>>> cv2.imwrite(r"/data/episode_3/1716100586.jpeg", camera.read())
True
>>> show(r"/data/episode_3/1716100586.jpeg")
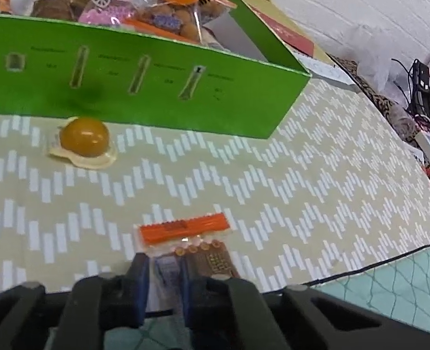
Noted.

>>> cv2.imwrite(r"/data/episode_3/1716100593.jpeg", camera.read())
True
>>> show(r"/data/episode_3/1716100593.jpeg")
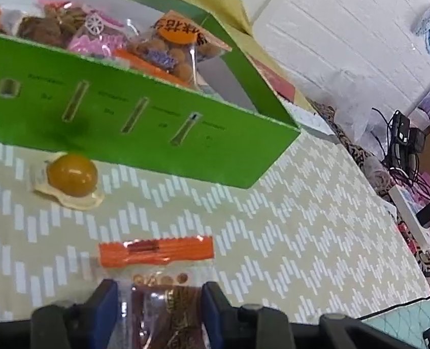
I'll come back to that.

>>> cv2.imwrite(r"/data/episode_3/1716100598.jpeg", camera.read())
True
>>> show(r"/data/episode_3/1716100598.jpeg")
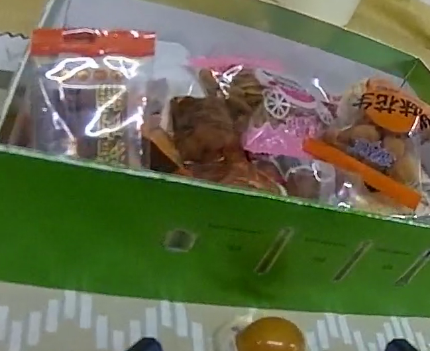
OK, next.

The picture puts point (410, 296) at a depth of 23 cm.
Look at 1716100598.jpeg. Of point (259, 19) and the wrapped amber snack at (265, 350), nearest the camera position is the wrapped amber snack at (265, 350).
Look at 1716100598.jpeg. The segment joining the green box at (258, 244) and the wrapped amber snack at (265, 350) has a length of 4 cm.
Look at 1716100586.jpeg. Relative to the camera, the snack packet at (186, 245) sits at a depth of 19 cm.
